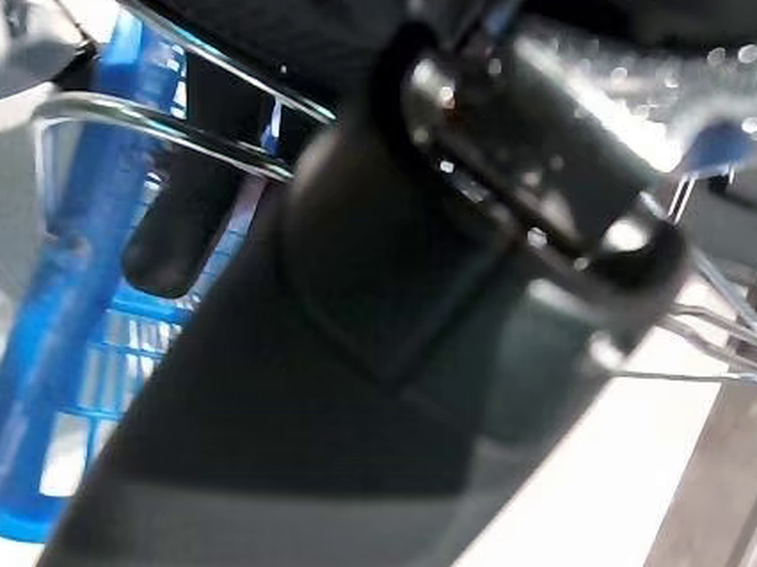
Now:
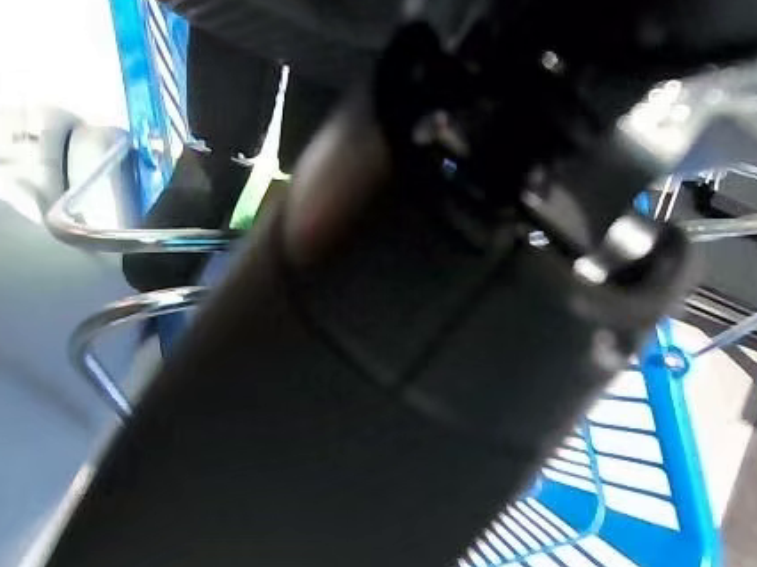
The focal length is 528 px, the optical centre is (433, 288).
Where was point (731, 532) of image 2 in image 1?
[708, 444]
